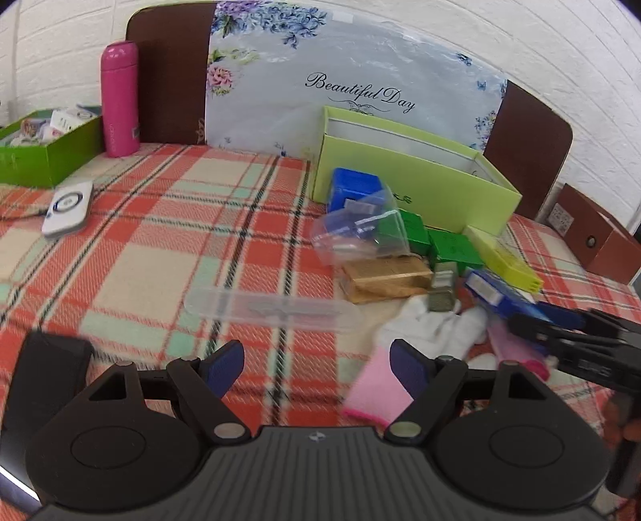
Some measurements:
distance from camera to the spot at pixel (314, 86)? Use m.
Looks like 0.393 metres.
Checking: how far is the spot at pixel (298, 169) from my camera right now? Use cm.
Around 42.5 centimetres.
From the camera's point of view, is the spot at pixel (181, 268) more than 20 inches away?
no
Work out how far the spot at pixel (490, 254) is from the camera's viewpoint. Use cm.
Maybe 30.5 centimetres.
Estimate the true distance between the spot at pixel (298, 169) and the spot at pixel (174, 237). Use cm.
Around 22.4 centimetres, point to point.
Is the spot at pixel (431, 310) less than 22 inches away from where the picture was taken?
yes
